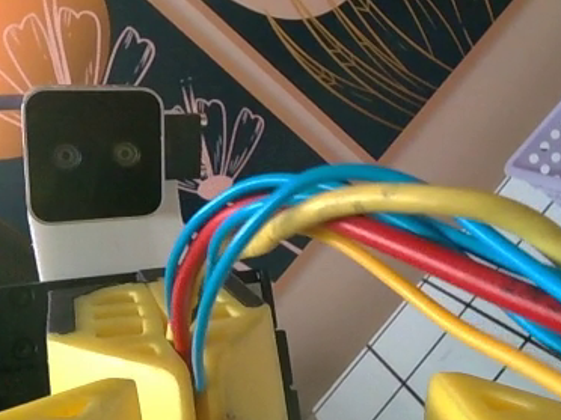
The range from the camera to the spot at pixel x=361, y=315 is 0.77m.
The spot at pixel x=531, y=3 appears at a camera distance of 0.78m.
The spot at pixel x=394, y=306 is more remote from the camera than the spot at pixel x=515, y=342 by 0.25m.
